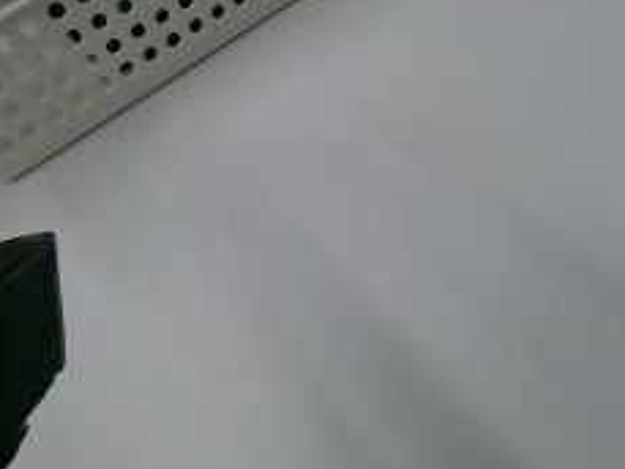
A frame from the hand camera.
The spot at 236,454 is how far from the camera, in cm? 20.8
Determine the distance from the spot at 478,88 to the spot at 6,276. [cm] 24.9
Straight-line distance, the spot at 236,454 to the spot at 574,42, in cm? 23.8
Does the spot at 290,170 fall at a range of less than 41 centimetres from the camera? yes
